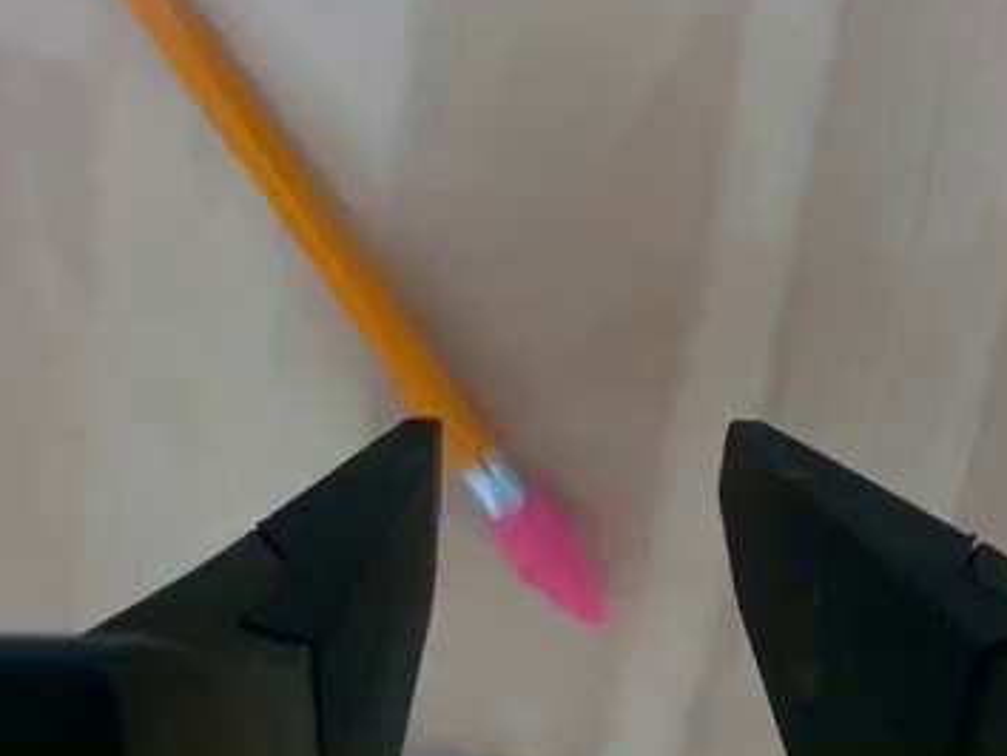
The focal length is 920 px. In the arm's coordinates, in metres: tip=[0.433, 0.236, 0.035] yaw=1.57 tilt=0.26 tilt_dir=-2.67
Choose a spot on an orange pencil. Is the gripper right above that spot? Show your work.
Orange pencil: pixel (530, 527)
Spot straight below the gripper: (596, 403)
Gap right in the image ≈ -0.010 m
Gap up in the image ≈ -0.019 m
Image right, in the arm's axes = (cos(yaw), sin(yaw)) = (cos(1.57), sin(1.57)) = (0.001, 1.000)
Image up, in the arm's axes = (-sin(yaw), cos(yaw)) = (-1.000, 0.001)
Move = gap right × image right + gap up × image up = -0.010 × (0.001, 1.000) + (-0.019) × (-1.000, 0.001) = (0.019, -0.010) m
New position = tip + move = (0.433, 0.236) + (0.019, -0.010) = (0.452, 0.226) m
Distance to move = √(0.019² + (-0.010)²) = 0.021 m
Lined up (within 0.02 m)? 0.021 ≥ 0.02, so no
